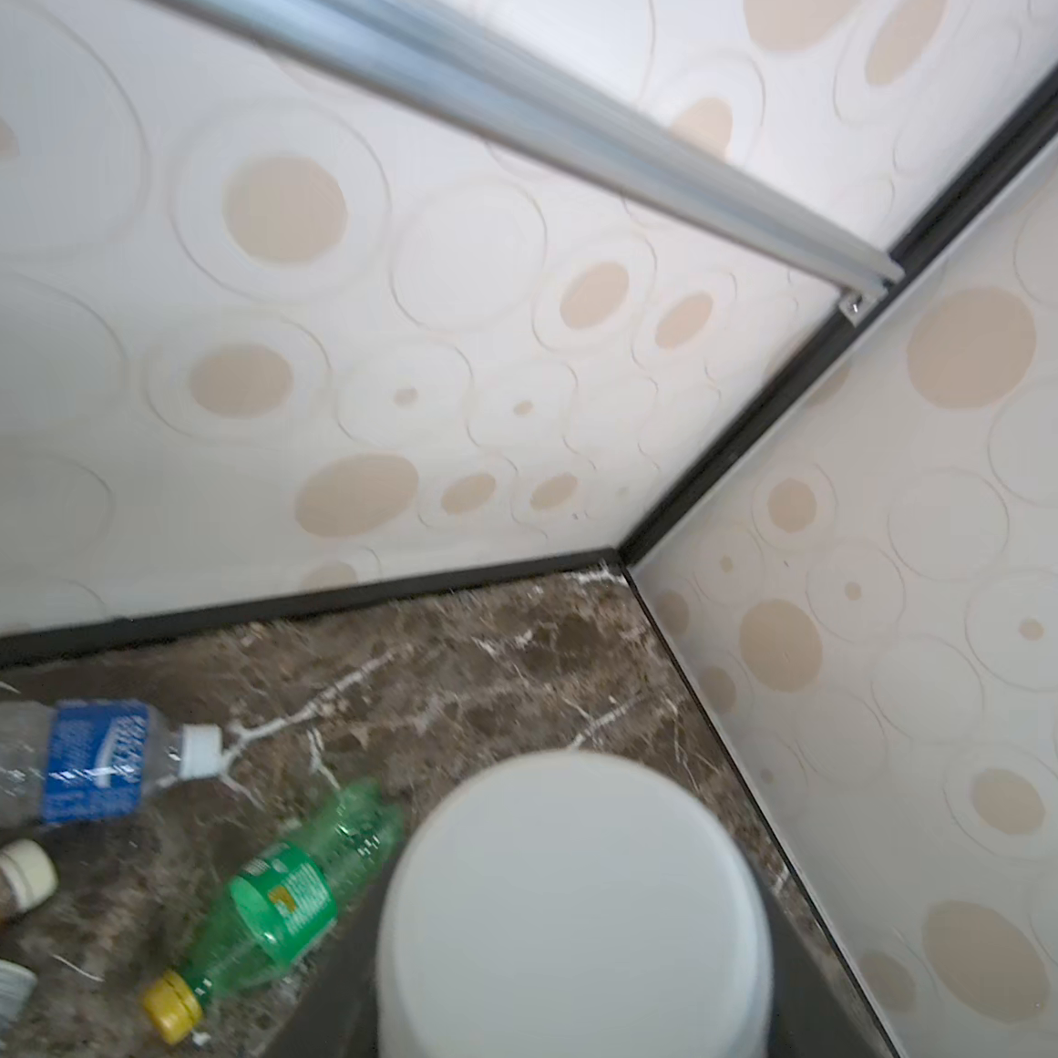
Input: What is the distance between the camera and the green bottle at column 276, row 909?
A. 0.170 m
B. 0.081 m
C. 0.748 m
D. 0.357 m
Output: D. 0.357 m
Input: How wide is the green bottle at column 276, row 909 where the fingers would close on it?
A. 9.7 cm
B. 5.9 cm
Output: B. 5.9 cm
